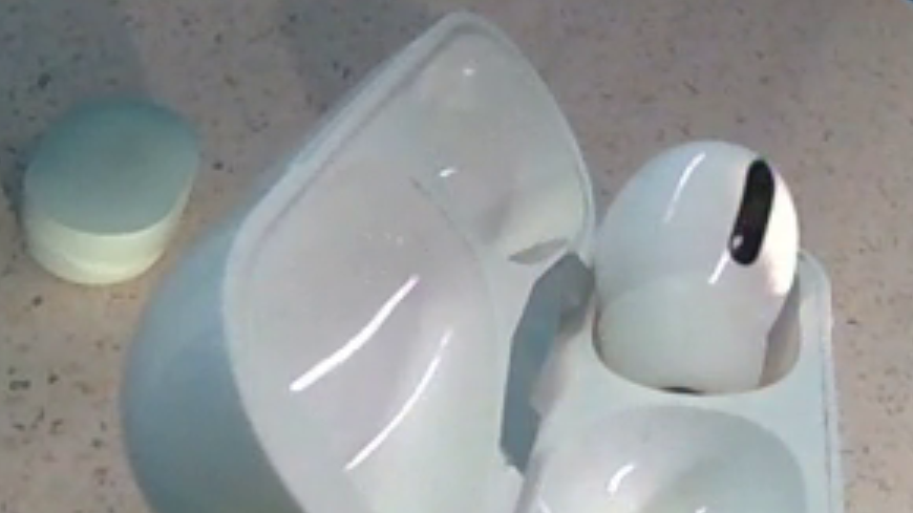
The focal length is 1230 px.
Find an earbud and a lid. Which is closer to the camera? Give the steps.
Earbud: at (697, 247), depth ≈ 8.3 cm
Lid: at (319, 369), depth ≈ 6.0 cm
Compare the depths: 6.0 < 8.3
Closer to the camera: lid
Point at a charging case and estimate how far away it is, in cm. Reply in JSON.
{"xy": [382, 420], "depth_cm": 6.3}
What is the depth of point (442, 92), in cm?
8.6
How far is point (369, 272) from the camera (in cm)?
6.9
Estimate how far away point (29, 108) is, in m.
0.38
